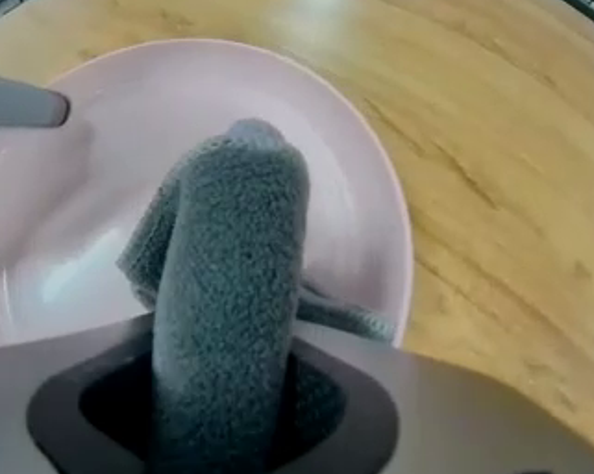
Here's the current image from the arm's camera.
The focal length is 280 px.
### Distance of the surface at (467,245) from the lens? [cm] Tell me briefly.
It's roughly 15.4 centimetres from the lens.

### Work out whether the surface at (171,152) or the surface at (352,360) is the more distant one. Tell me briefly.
My answer is the surface at (171,152).

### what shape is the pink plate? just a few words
round

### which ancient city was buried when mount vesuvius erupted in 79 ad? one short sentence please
pompeii was buried by the eruption.

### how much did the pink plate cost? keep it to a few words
can't tell from the photo

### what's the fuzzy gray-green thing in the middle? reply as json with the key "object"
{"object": "cloth"}

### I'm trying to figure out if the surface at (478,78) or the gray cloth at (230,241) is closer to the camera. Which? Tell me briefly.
It's the gray cloth at (230,241).

